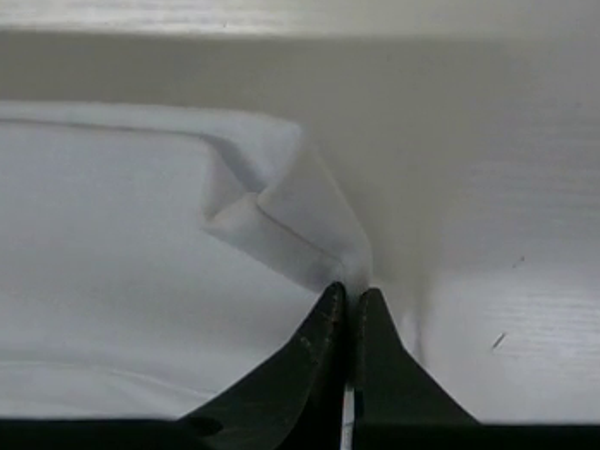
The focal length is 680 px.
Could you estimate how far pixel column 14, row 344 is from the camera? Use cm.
28.1 centimeters

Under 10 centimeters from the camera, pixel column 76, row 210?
no

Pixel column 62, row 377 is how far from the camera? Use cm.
28.4 centimeters

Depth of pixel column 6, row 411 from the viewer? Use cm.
29.8 centimeters

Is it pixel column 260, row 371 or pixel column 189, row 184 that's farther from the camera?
pixel column 189, row 184

